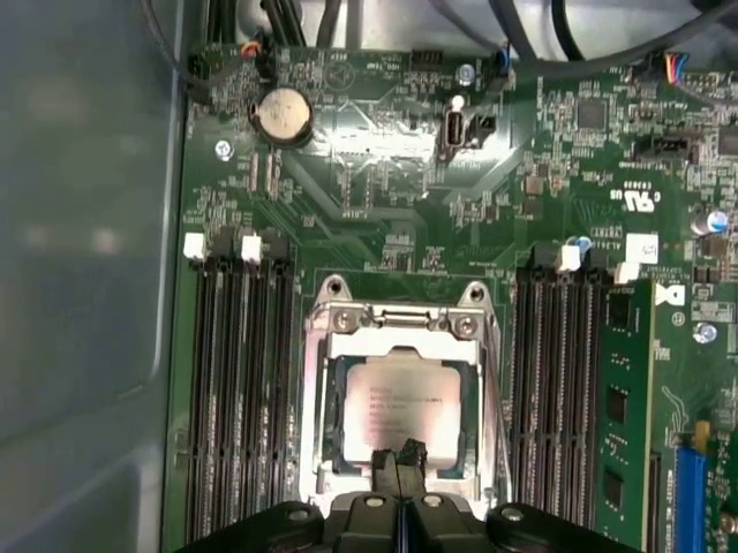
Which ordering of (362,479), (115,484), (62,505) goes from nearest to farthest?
(62,505), (115,484), (362,479)

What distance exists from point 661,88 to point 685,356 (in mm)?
110

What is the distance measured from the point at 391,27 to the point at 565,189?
103 mm

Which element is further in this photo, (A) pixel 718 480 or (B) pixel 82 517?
(A) pixel 718 480

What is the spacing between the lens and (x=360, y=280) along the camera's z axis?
0.595 feet

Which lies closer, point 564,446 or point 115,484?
point 115,484

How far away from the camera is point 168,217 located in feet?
0.576

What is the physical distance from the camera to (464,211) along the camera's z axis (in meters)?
0.183

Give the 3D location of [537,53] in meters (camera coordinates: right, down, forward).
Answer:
(0.075, -0.101, 0.199)

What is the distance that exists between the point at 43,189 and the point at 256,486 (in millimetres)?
128

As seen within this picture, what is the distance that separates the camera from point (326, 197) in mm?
182

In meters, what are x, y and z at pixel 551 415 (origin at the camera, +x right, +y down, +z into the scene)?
(0.072, 0.052, 0.178)

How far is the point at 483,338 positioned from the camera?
17.8cm

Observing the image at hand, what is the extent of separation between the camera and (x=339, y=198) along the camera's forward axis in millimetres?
182

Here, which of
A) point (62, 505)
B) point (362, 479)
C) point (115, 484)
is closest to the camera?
point (62, 505)

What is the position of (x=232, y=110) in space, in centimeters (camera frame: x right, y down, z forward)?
(-5.4, -6.9, 18.2)

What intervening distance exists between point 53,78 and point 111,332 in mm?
72

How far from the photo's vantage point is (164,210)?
0.173 m

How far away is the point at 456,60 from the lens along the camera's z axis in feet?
0.605

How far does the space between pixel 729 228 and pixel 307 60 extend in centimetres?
18.5

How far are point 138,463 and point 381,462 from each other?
9.0 centimetres

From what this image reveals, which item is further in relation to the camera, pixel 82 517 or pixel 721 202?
pixel 721 202

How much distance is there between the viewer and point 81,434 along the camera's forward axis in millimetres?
128
